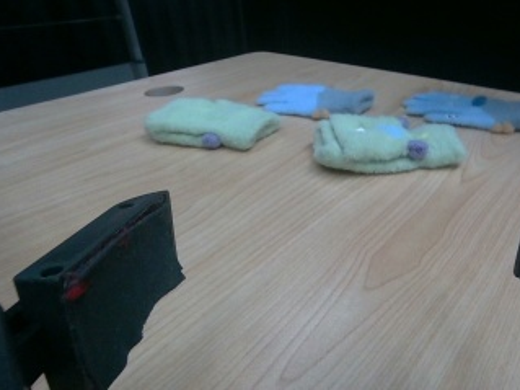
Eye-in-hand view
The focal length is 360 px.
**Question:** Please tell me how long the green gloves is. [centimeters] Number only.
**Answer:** 11.8

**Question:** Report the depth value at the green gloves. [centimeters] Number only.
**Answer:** 26.2

